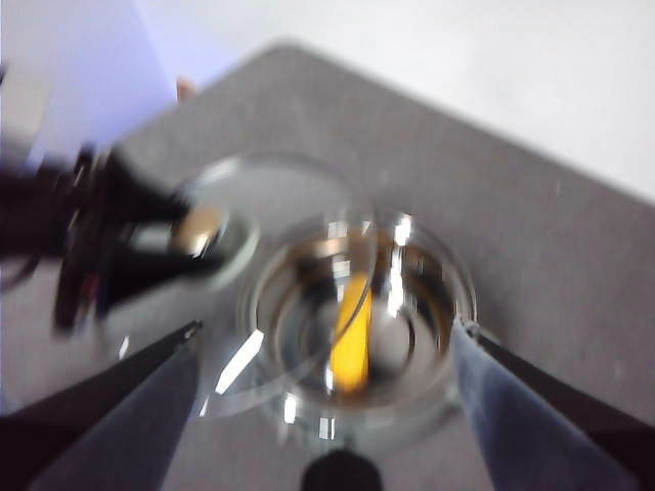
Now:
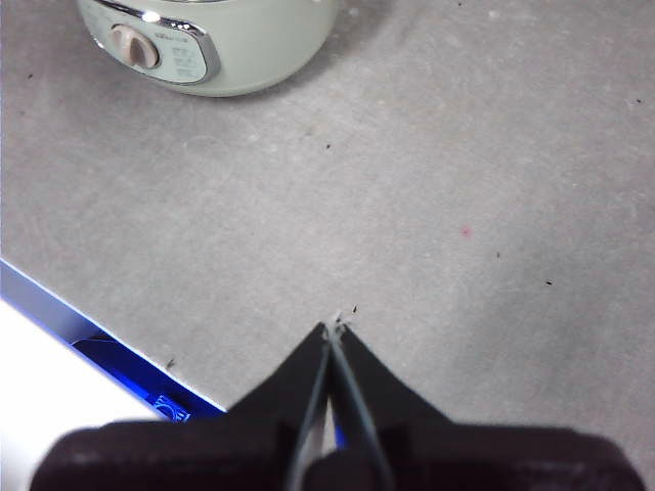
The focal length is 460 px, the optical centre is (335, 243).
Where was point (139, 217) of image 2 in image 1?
out of view
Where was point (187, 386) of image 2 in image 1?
out of view
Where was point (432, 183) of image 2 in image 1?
out of view
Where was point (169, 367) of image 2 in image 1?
out of view
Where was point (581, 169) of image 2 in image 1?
out of view
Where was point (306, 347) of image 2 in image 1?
on the gripper
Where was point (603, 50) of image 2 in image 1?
out of view
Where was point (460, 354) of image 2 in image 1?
out of view
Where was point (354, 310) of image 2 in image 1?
out of view
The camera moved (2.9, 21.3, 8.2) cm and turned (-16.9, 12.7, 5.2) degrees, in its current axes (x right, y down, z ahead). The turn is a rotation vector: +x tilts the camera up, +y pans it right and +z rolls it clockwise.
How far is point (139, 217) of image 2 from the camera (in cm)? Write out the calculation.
Same point in image 1: out of view, so can't triangulate
Estimated depth: about 42.0 cm
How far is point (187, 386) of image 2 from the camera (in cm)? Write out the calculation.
Same point in image 1: out of view, so can't triangulate
Estimated depth: about 38.0 cm
